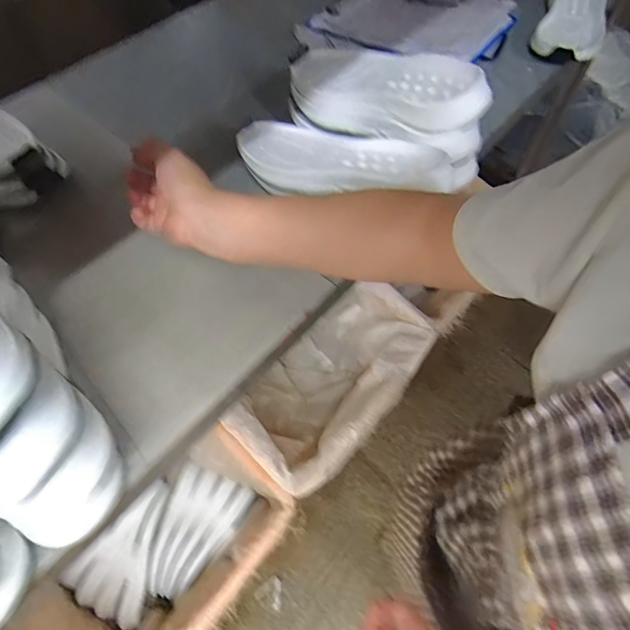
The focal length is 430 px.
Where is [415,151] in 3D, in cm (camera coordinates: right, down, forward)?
(11.3, -18.4, 48.3)

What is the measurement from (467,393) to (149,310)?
3.994 ft

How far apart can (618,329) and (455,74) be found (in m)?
0.39

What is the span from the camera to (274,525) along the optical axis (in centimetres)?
76.1

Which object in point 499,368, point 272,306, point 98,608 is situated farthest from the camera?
point 499,368

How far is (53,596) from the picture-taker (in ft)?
2.90

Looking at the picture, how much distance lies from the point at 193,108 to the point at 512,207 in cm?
61.5

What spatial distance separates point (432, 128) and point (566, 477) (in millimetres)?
390

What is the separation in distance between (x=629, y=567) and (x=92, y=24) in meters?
2.05

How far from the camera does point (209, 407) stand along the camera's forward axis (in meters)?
0.42

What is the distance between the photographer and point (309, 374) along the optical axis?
4.020 ft

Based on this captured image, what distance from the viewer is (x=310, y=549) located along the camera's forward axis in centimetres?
117.3

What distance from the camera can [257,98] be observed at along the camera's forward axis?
67.9 centimetres

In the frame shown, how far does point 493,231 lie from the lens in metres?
0.28

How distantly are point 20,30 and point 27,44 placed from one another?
0.05 metres

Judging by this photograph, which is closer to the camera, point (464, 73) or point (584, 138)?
point (464, 73)

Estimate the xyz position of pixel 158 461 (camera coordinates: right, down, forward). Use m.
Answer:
(-0.143, 0.133, 0.390)

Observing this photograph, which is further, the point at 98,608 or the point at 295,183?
the point at 98,608

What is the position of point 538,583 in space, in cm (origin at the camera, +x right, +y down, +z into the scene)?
(12.3, 14.7, 23.5)

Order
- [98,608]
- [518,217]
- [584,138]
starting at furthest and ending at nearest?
[584,138] > [98,608] > [518,217]

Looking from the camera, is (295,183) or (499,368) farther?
(499,368)

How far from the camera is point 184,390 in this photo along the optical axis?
1.385ft

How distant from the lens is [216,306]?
1.539 ft
